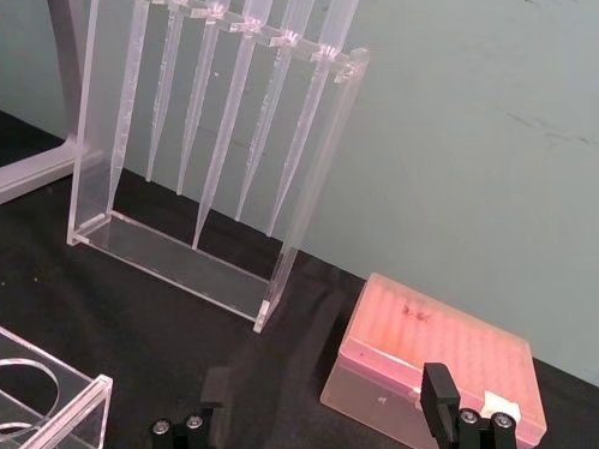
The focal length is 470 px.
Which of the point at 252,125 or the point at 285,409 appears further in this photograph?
the point at 252,125

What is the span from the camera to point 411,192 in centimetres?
65.2

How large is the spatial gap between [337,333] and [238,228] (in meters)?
0.124

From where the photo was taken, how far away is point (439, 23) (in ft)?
1.834

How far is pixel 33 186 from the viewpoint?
37.9 cm

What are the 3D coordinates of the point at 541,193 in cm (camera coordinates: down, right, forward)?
(-3.8, 30.4, 59.5)

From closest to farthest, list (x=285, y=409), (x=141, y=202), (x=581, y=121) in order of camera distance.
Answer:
(x=285, y=409) < (x=141, y=202) < (x=581, y=121)

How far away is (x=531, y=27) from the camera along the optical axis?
530 millimetres

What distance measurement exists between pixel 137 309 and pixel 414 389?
0.178 m

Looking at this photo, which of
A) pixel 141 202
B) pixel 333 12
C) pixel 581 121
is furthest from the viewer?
pixel 581 121

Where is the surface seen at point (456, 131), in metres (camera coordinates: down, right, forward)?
(-0.118, 0.199, 0.600)

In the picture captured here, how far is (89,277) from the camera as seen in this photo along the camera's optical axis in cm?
31.9

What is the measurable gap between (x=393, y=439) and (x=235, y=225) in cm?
20.8

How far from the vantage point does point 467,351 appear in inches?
10.57

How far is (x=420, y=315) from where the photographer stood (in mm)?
283

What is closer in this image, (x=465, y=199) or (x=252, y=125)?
(x=465, y=199)

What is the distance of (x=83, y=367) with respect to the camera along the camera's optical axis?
25.9 centimetres

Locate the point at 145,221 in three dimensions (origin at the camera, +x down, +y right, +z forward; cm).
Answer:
(-0.2, -12.9, 39.4)

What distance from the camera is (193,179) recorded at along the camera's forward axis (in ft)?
2.652

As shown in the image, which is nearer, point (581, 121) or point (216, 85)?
point (581, 121)

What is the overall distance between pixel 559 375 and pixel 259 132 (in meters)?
0.294

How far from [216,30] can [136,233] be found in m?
0.173

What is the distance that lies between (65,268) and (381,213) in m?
0.457
